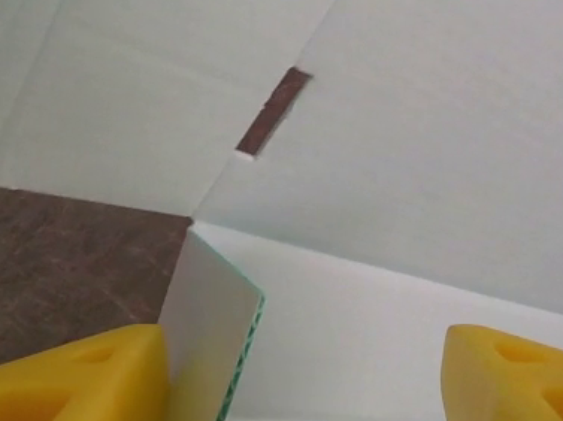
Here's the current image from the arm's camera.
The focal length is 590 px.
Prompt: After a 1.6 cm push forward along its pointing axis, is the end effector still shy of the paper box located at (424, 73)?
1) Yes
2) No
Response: 1

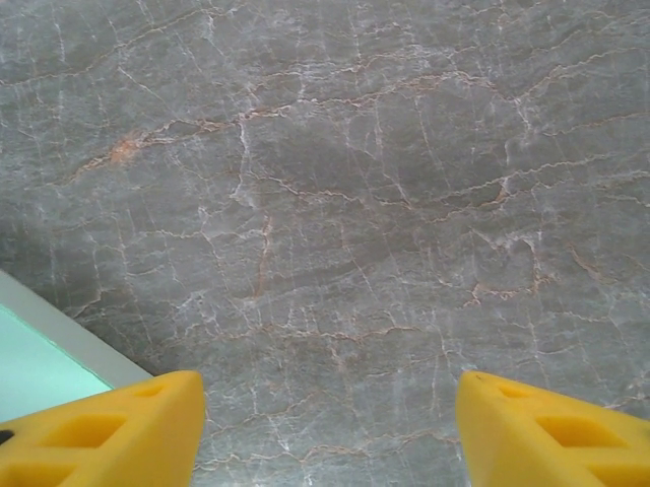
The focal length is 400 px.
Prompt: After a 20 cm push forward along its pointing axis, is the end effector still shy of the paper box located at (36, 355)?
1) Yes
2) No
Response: 2

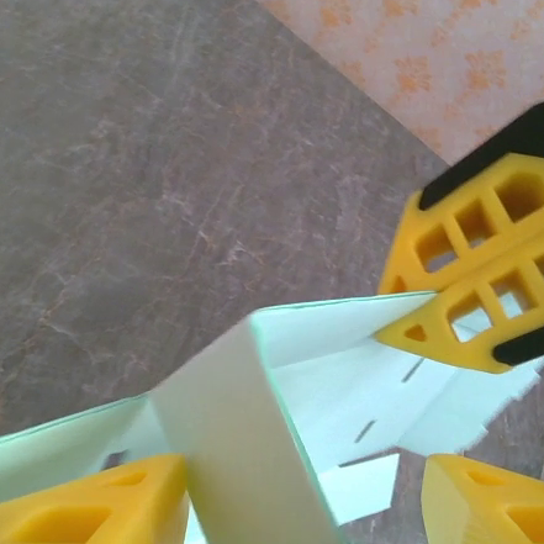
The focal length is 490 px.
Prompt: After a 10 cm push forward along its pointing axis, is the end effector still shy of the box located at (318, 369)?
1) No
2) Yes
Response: 1

